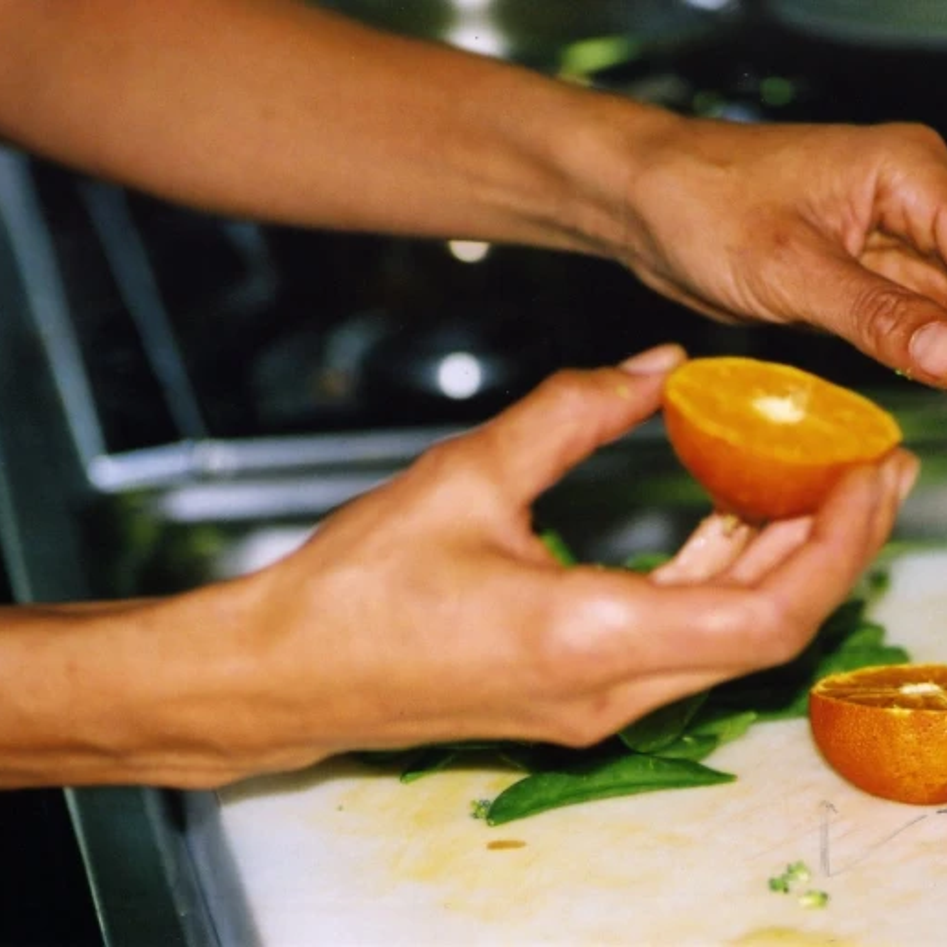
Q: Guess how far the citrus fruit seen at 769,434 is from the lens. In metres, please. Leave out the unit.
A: 0.730
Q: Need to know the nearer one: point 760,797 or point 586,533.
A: point 760,797
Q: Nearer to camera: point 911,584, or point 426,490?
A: point 426,490
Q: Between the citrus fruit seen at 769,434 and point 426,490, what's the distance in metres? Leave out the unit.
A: 0.129
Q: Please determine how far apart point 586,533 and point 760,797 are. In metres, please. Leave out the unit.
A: 0.202
